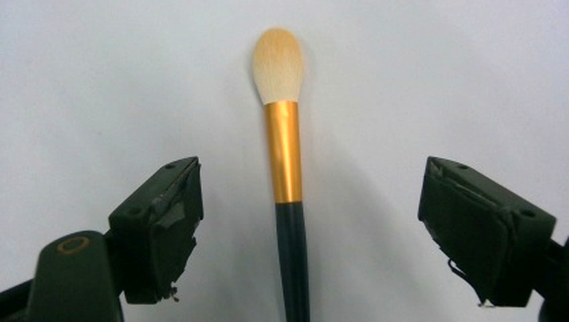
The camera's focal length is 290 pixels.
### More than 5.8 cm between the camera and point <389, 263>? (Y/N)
Y

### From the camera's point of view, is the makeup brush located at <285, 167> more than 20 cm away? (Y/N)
N

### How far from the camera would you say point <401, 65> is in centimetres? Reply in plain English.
Its depth is about 14.6 cm.

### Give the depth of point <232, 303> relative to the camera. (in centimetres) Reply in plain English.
13.5 cm, roughly.

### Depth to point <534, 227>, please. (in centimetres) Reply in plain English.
6.0 cm, roughly.

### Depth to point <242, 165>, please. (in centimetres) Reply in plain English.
It's about 14.1 cm away.

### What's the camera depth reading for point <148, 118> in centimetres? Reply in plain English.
Looks like 14.4 cm.

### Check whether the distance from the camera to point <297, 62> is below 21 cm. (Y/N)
Y

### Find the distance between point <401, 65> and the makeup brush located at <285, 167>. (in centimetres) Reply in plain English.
Best guess: 7.9 cm.

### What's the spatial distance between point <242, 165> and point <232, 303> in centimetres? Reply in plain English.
Around 6.5 cm.

